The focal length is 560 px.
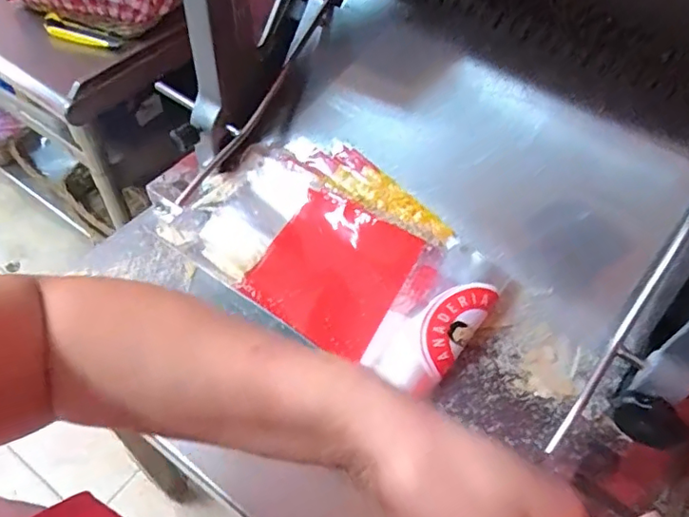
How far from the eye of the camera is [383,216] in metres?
0.56

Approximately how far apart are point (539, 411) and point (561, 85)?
29.5 centimetres

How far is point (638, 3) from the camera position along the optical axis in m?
0.46

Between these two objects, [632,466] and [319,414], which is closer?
[319,414]

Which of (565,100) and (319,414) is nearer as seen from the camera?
(319,414)

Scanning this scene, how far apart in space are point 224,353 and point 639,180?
41.2cm

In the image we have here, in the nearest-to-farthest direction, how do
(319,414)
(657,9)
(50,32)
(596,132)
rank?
(319,414), (657,9), (596,132), (50,32)

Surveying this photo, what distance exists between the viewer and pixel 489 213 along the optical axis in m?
0.54

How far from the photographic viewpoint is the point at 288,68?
1.943 ft

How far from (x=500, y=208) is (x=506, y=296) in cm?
8.5

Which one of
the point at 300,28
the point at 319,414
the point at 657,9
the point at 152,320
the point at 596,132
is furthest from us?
the point at 300,28

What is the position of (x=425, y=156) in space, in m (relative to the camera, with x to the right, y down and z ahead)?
(0.083, -0.105, 0.572)

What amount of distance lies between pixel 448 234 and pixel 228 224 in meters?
0.23

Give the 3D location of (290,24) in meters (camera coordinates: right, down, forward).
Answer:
(-0.059, -0.256, 0.610)

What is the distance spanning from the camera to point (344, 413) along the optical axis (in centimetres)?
25.7

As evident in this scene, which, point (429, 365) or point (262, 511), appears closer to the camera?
point (429, 365)

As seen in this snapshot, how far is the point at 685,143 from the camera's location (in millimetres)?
490

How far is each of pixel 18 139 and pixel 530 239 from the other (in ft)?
5.03

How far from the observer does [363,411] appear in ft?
0.83

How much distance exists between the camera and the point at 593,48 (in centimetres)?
48.6

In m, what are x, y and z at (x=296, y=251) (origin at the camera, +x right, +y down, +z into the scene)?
(-0.048, -0.007, 0.557)

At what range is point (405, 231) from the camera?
1.815ft

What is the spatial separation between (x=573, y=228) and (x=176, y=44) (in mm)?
750
